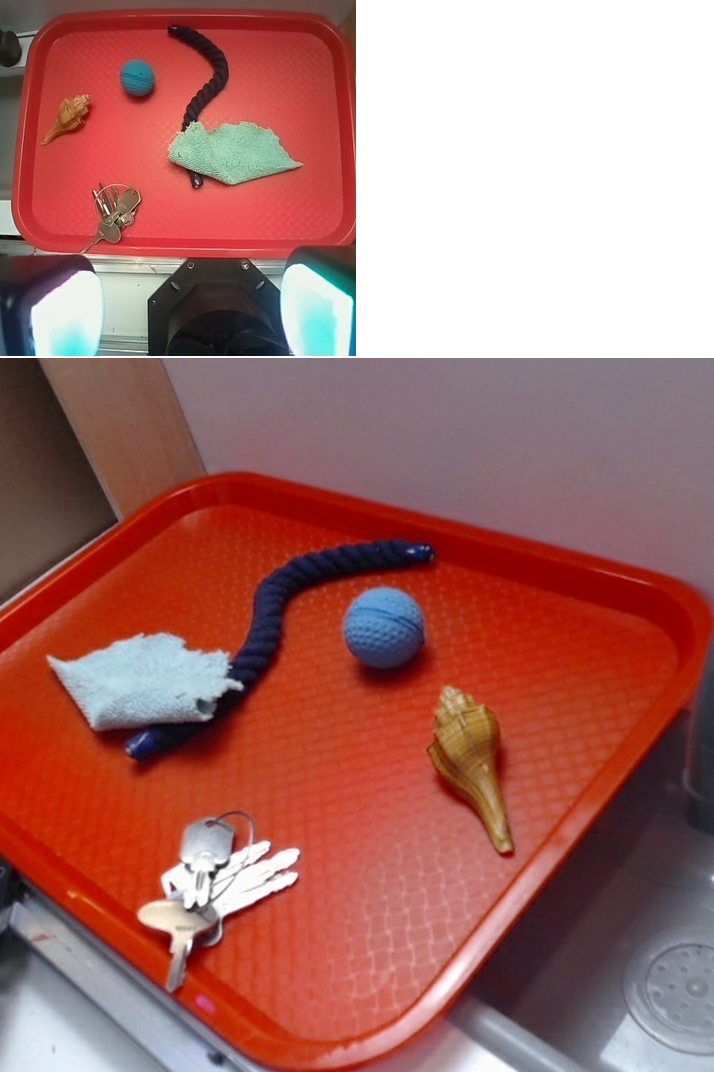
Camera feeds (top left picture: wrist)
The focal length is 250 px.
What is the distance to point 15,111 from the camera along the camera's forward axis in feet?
1.083

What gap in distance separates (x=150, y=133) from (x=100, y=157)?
69mm

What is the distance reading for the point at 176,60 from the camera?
315 mm

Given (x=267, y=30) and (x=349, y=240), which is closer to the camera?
(x=349, y=240)

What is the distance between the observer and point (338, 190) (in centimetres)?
28.7

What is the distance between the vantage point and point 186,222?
291 mm

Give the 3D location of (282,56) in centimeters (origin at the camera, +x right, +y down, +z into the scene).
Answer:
(13.6, -15.8, 30.9)

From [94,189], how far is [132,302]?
14.3 centimetres

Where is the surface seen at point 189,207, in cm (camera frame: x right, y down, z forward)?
(1.4, 3.5, 29.2)

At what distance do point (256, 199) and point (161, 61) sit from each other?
0.697ft

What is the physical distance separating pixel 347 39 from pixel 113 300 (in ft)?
1.478

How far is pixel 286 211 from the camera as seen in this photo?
0.286 meters

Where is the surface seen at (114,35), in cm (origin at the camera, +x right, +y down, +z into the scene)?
(-8.6, -19.1, 32.3)

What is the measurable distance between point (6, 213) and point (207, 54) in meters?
0.329

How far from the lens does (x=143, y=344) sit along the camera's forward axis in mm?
278

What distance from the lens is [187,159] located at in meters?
0.279

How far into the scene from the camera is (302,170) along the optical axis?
0.291 metres

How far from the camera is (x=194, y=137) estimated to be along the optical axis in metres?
0.280

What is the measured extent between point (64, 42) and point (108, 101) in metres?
0.111
